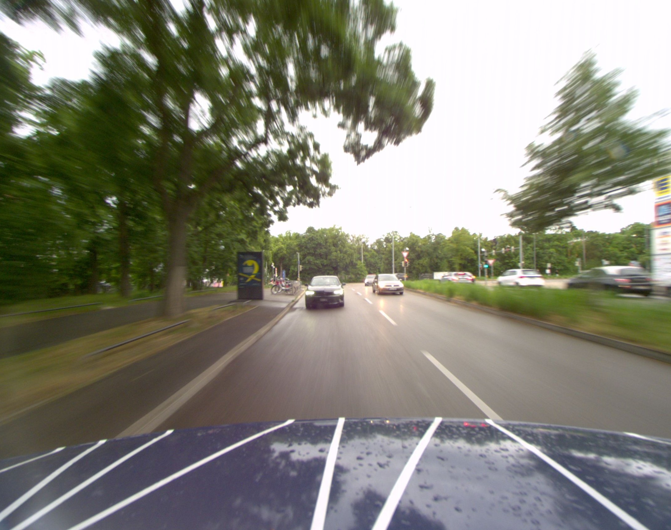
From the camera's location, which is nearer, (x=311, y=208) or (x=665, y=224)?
(x=311, y=208)

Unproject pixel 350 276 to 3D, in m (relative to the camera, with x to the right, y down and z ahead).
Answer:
(3.81, 2.95, 71.17)

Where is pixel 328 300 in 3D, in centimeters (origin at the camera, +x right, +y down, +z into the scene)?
(-29, 155, 1237)

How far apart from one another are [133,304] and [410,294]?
16.2 meters

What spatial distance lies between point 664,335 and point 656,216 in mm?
23795

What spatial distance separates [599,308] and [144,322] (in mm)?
12783

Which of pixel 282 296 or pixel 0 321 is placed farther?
pixel 282 296

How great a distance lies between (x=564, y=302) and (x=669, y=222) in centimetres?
2176

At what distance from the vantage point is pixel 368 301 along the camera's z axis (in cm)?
1619

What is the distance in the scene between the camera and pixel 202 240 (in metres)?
19.2

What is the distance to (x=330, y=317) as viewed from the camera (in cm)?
1067

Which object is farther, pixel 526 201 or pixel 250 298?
pixel 250 298

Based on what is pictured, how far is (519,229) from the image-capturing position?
8.01 metres

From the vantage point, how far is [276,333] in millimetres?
8072

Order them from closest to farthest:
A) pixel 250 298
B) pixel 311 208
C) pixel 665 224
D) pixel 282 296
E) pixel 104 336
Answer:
pixel 104 336 < pixel 311 208 < pixel 250 298 < pixel 282 296 < pixel 665 224

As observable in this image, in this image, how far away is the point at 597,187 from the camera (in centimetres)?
600

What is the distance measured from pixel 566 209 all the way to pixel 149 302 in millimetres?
16118

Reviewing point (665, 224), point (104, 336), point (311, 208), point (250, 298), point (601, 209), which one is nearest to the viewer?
point (104, 336)

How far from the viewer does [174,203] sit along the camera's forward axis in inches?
301

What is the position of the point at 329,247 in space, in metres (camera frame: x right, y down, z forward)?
(-1.56, -4.08, 69.08)

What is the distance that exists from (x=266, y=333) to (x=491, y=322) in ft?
23.2

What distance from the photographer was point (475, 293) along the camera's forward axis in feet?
39.3

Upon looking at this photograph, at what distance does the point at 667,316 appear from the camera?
5.74 m
